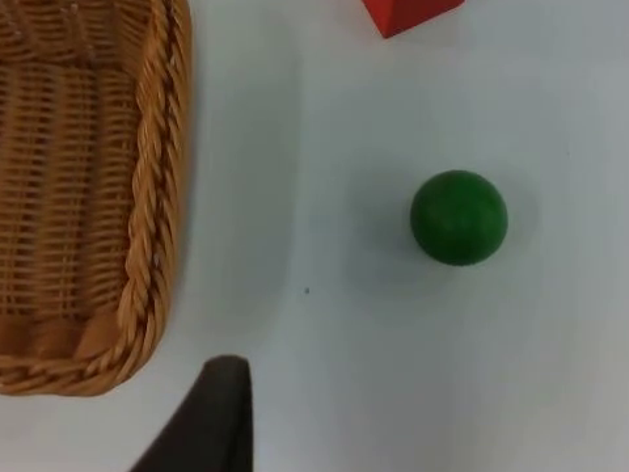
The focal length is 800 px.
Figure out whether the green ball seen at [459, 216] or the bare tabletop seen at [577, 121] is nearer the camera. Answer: The green ball sits closer.
